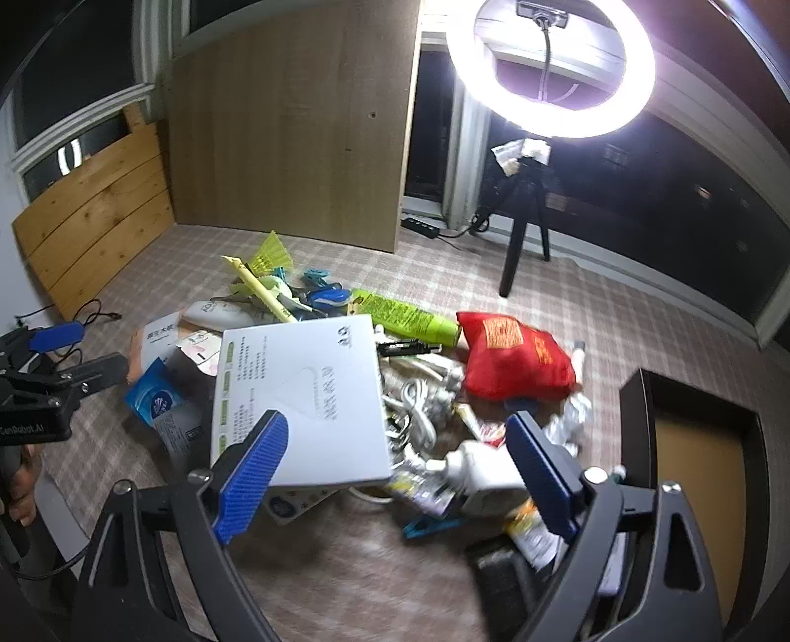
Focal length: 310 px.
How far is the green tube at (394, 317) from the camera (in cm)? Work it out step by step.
True span ≈ 12.9 cm
Opposite edges: (352, 304), (458, 337)
Span in pixels = √((458 - 352)² + (337 - 304)²) = 111 px
Depth = focal length × true span / span in pixels = 310 × 12.9 / 111 = 36.0 cm
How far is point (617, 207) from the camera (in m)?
0.411
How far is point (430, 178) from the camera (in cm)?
50.3
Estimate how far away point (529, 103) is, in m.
0.271
